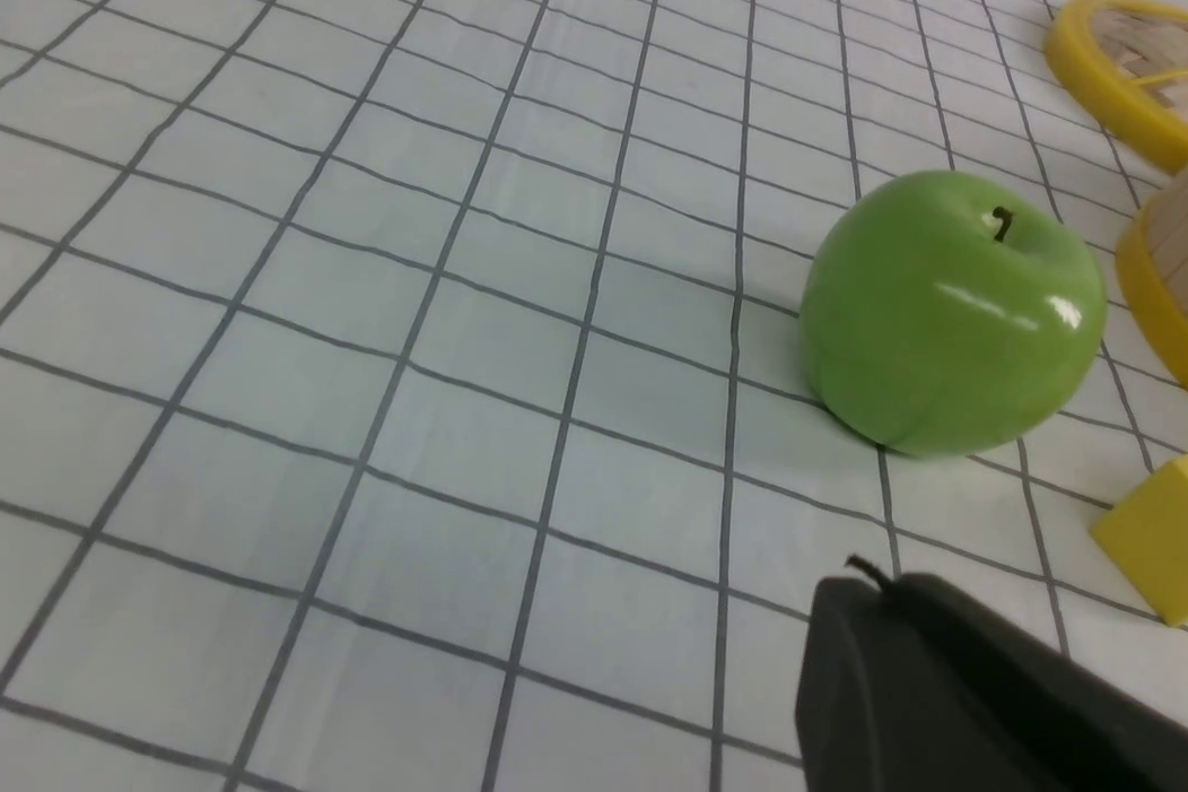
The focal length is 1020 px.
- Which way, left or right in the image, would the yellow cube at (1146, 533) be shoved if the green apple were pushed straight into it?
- right
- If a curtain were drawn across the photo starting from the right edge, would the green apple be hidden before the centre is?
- yes
